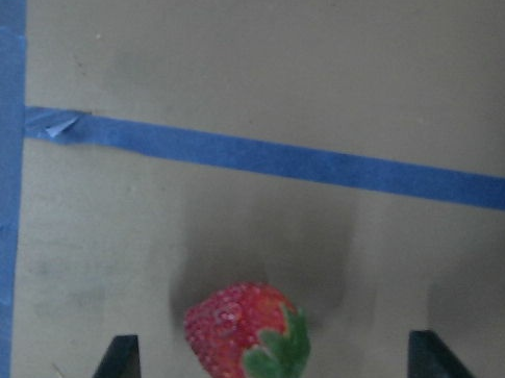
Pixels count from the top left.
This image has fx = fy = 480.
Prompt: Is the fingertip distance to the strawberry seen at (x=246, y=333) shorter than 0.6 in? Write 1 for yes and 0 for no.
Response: 0

